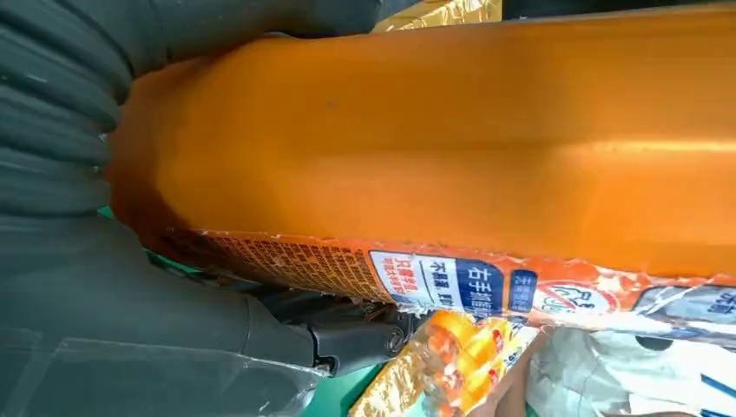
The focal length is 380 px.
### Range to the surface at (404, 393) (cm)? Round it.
52

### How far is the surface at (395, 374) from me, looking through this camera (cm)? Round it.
48

